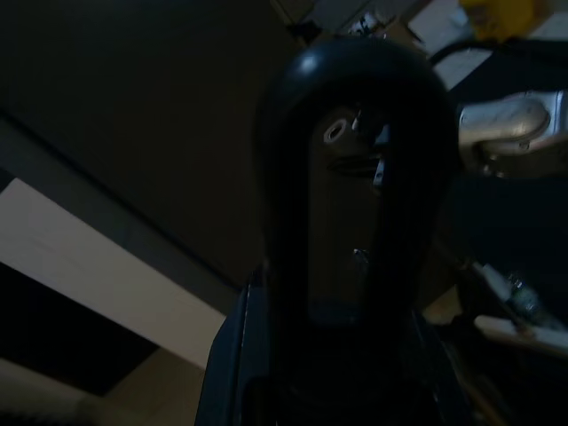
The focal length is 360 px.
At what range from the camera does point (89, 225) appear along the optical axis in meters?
0.606

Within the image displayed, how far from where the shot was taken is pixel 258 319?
0.247 ft

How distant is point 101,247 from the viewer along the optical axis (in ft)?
2.062

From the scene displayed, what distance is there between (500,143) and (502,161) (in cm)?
1.7

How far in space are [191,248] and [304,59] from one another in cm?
78.8

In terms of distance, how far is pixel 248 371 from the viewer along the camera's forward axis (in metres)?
0.067

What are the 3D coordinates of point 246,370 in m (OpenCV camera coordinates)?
(-0.008, 0.030, 0.067)

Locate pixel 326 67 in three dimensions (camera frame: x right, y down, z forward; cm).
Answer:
(0.6, -2.1, 5.3)

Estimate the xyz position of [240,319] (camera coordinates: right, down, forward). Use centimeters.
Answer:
(-1.0, 2.3, 7.6)

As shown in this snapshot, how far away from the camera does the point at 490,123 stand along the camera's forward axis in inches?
10.75

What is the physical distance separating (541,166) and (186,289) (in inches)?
24.31

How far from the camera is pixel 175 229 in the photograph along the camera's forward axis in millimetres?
768

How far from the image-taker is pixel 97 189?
0.701m

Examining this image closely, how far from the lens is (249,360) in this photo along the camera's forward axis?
68 millimetres

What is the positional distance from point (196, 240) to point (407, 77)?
771 mm

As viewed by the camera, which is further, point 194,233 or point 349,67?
point 194,233

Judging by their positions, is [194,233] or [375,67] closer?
[375,67]

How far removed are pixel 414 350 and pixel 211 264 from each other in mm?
786

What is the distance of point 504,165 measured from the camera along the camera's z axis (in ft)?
0.923

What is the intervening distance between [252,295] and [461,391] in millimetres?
45
